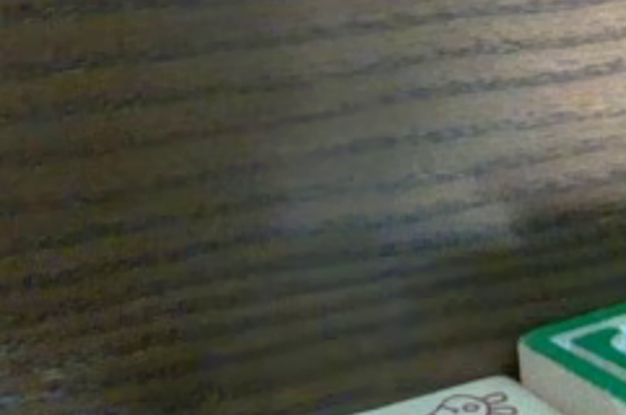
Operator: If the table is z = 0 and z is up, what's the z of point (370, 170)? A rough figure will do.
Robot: 0in.
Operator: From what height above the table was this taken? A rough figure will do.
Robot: 4in.
